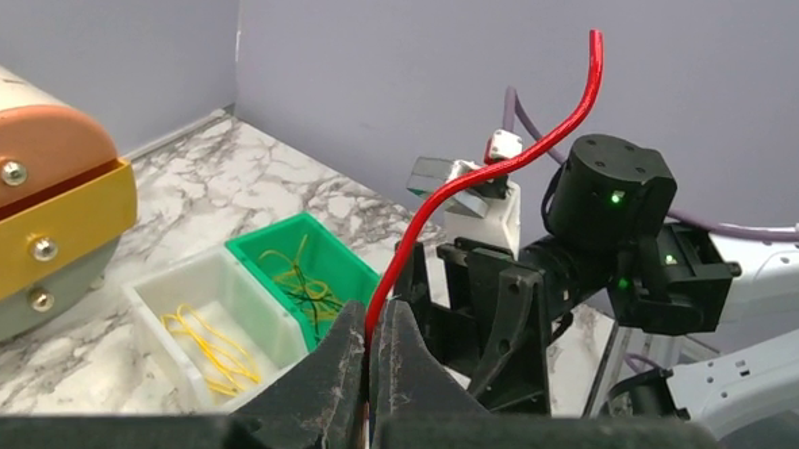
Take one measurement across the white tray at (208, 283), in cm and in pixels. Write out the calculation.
Real span: about 12.8 cm
Edges: (157, 363), (264, 288)
Span in the image = sqrt((264 - 157)^2 + (363 - 288)^2) = 131 px
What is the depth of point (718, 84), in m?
0.68
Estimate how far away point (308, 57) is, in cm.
92.9
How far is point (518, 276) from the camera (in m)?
0.33
